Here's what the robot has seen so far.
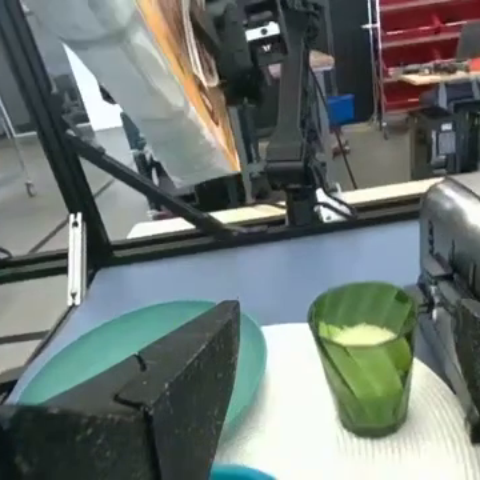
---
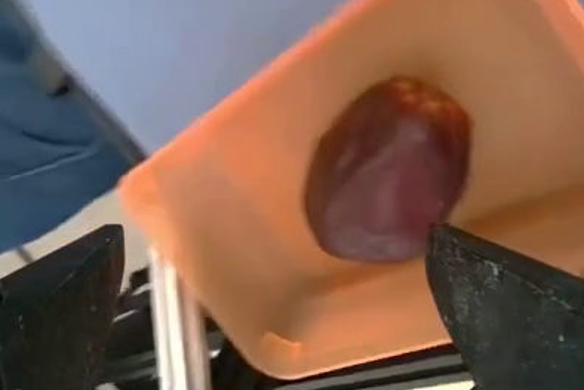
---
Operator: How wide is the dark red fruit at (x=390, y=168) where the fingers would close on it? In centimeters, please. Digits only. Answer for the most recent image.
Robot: 5.7
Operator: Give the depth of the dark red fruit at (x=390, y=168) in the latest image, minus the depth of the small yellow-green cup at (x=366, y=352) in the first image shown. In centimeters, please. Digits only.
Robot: -13.5
